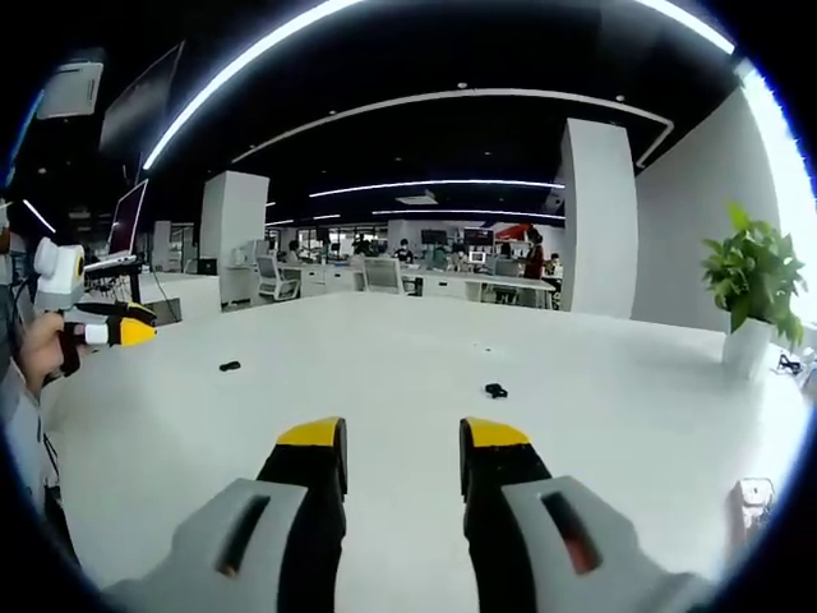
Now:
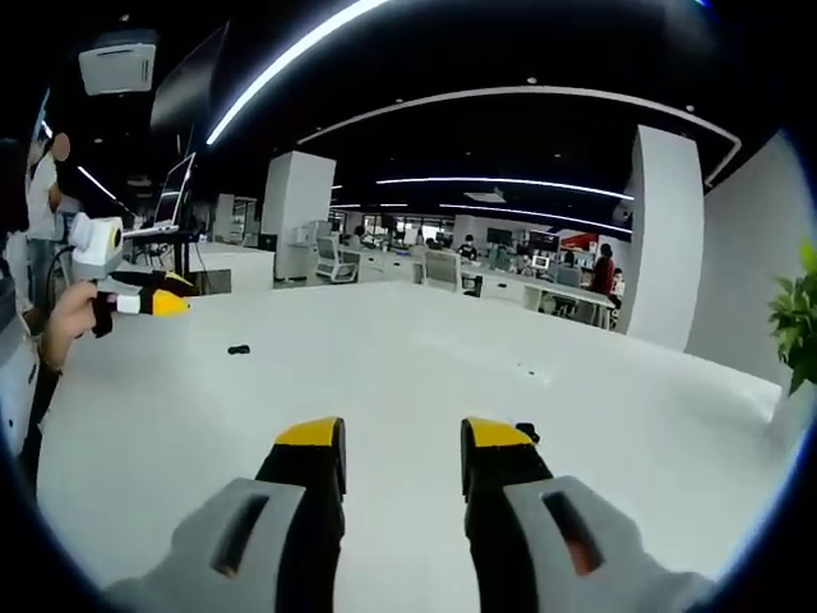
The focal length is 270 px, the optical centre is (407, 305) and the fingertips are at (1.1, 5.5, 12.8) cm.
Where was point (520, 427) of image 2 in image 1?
[489, 390]
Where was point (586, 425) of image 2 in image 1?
[549, 387]
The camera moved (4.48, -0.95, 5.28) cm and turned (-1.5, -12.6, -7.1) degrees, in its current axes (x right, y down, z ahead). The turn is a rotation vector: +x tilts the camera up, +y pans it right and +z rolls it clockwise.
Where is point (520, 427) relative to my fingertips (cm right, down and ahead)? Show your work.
Same point in image 1: (489, 390)
Lens distortion: too large to triangulate
Depth by eye ≈ 24.4 cm
Right of the camera ≈ 11.8 cm
Down from the camera ≈ 12.8 cm
Offset = (right, down, depth) - fingertips = (11.8, 12.8, 24.4) - (1.1, 5.5, 12.8) = (10.7, 7.3, 11.6) cm
If I closed now, would that point be between the fingertips? no
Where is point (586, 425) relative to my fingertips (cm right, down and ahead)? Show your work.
Same point in image 1: (549, 387)
Lens distortion: too large to triangulate
Depth by eye ≈ 25.7 cm
Right of the camera ≈ 22.4 cm
Down from the camera ≈ 15.1 cm
Offset = (right, down, depth) - fingertips = (22.4, 15.1, 25.7) - (1.1, 5.5, 12.8) = (21.3, 9.6, 12.9) cm
If I closed now, would that point be between the fingertips? no
